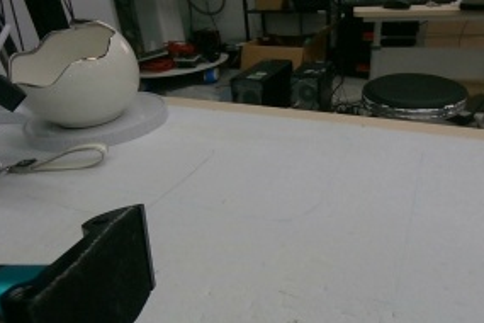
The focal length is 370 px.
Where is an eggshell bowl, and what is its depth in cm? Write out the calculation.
Pixel: (77, 75)
Edge pixels: (28, 107), (131, 48)
Apparent span = √((131 - 28)² + (107 - 48)²) = 119 px
Real span ≈ 12.6 cm
Distance = focal length · real span / apparent span = 370 · 12.6 / 119 = 39.2 cm
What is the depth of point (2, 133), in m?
0.46
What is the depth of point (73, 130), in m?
0.42
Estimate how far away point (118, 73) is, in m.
0.40
